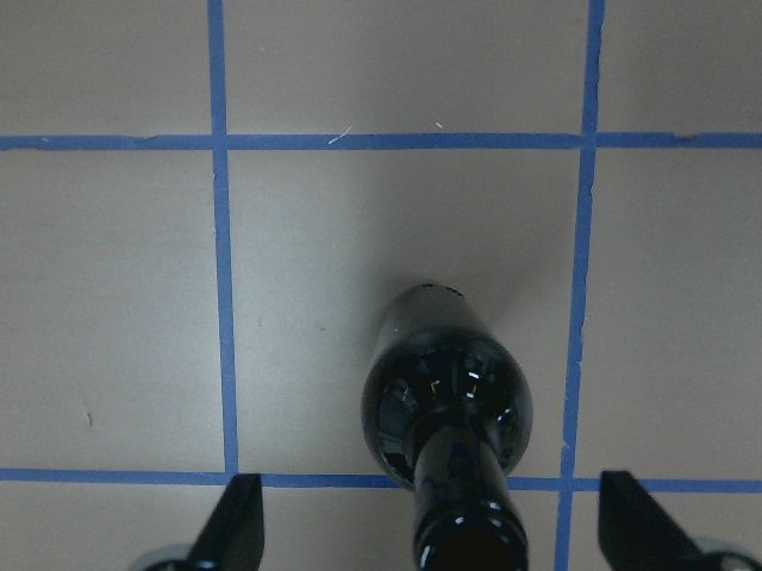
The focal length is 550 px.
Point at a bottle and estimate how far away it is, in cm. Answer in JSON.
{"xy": [445, 399], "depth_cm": 20.6}
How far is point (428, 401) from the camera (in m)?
0.208
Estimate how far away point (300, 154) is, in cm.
36.3
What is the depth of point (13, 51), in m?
0.358
